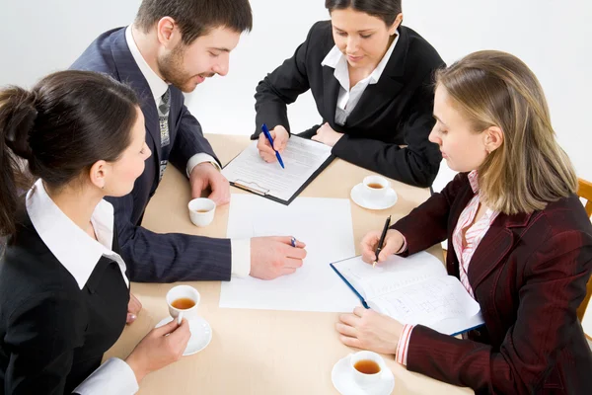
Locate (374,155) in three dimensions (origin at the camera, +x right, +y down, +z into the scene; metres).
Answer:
(0.27, -0.15, 2.05)

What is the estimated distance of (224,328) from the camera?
4.51 feet

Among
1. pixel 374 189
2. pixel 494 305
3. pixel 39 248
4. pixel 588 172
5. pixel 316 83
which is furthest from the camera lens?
pixel 588 172

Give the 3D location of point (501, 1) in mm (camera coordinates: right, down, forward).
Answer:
(1139, -1085, 3279)

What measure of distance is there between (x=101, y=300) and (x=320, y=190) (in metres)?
0.88

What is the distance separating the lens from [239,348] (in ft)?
4.38

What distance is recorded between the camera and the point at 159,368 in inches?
49.8

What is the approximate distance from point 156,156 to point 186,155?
174mm

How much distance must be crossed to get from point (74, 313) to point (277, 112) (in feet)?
4.50

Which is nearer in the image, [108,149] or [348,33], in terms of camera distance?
[108,149]

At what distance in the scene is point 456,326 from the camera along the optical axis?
1.45m

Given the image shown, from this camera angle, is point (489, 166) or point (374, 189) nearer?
point (489, 166)

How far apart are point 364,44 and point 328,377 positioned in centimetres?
120

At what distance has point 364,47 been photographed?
6.73 feet

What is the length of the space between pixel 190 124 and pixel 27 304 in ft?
3.70

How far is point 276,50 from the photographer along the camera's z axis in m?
3.75

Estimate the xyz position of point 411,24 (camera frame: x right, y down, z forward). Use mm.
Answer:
(684, -1022, 3496)

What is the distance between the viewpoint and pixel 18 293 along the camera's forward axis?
1084 millimetres

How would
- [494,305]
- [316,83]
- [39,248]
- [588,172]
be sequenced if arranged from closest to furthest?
[39,248] < [494,305] < [316,83] < [588,172]

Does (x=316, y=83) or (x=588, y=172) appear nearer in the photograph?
(x=316, y=83)

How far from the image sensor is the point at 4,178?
108cm

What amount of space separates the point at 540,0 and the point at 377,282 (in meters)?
2.34

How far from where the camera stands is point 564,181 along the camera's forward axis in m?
1.42
